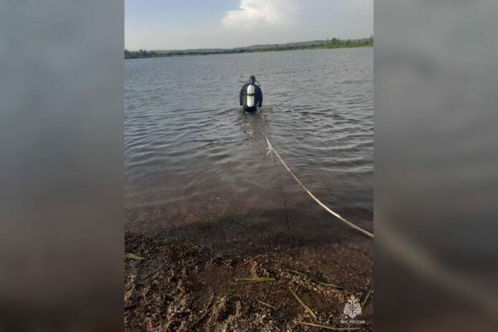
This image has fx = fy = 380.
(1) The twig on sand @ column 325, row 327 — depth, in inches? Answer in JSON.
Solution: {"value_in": 75}
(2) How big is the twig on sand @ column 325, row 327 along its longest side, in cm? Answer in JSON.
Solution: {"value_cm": 33}
